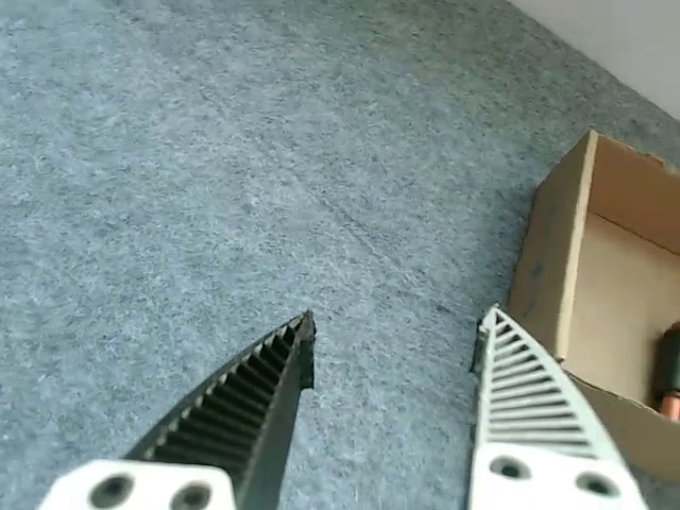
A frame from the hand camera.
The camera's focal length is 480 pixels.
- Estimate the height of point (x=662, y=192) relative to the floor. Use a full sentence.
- Measured up from the floor, point (x=662, y=192) is at 0.04 meters.
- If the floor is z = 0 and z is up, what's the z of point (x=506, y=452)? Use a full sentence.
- Measured up from the floor, point (x=506, y=452) is at 0.12 meters.
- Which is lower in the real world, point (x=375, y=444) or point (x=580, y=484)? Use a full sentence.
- The one that's lower is point (x=375, y=444).
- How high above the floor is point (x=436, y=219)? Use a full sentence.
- Point (x=436, y=219) is 0.00 meters above the floor.
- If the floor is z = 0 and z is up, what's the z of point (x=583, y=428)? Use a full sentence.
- Measured up from the floor, point (x=583, y=428) is at 0.12 meters.
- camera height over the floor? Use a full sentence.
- The camera is 0.20 meters above the floor.
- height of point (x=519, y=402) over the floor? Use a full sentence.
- Relative to the floor, the height of point (x=519, y=402) is 0.11 meters.
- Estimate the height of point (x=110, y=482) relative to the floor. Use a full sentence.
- Relative to the floor, the height of point (x=110, y=482) is 0.11 meters.
